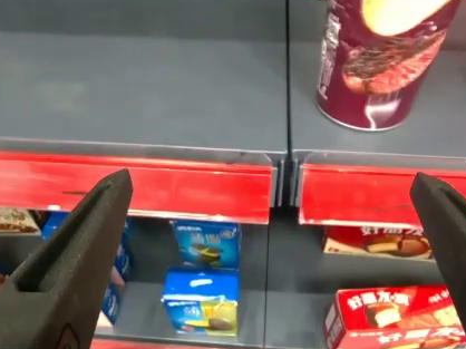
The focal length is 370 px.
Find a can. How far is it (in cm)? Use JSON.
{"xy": [387, 27], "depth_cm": 19.2}
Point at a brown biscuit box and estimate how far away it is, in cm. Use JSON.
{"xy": [385, 321], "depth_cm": 42.7}
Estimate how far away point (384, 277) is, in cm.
54.8
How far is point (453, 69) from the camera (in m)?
0.285
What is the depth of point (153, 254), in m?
0.581
